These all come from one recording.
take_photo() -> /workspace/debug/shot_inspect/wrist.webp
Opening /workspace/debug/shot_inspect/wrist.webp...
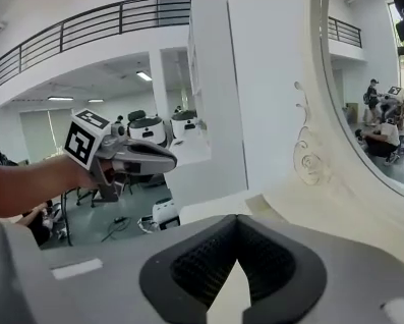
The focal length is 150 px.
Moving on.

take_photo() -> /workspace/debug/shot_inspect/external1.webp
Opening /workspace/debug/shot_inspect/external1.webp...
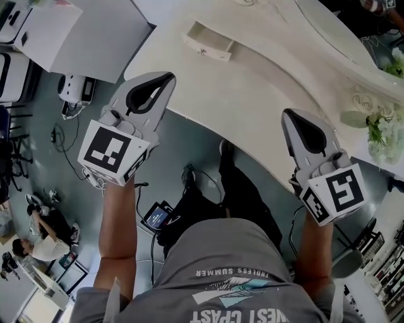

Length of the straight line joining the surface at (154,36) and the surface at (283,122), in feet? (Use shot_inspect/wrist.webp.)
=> About 11.3 feet.
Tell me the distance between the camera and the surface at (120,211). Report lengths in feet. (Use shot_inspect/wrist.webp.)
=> About 7.1 feet.
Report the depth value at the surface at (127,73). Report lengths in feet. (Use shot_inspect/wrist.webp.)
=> About 12.8 feet.
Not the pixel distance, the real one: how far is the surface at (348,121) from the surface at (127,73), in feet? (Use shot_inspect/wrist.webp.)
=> About 16.6 feet.
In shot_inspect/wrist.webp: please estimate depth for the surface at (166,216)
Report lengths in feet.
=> About 5.0 feet.
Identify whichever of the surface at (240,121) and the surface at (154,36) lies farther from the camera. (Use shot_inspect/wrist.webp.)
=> The surface at (154,36).
